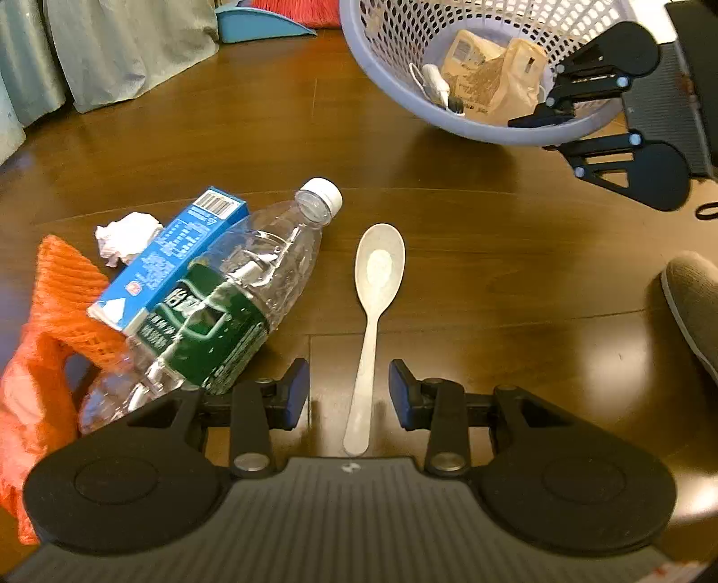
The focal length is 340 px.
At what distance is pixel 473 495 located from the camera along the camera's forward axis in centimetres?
5.0

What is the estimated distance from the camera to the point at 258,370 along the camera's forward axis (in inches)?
8.05

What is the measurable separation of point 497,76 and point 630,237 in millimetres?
242

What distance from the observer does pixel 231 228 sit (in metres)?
0.194

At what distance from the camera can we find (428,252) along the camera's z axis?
0.853ft

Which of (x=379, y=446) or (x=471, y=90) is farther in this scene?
(x=471, y=90)

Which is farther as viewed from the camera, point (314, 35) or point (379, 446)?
point (314, 35)

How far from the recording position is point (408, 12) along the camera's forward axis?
258 millimetres

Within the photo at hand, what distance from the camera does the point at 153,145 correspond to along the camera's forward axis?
355 millimetres

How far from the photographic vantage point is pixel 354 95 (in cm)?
41.3

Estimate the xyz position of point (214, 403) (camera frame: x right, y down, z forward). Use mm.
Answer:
(-41, 34, 89)

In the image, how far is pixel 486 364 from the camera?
0.209 m

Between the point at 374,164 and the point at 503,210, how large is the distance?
137 mm

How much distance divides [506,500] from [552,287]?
247 millimetres

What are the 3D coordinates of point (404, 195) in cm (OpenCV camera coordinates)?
(4.9, -8.6, 29.6)

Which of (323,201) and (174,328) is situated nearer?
(174,328)

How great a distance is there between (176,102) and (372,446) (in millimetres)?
561

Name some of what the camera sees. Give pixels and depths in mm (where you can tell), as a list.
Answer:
- blue carton (175, 260): 192 mm
- crumpled white paper (125, 236): 222 mm
- blue dustpan (260, 27): 587 mm
- brown wrapper (493, 80): 243 mm
- clear bottle (234, 305)
- lavender basket (493, 130): 191 mm
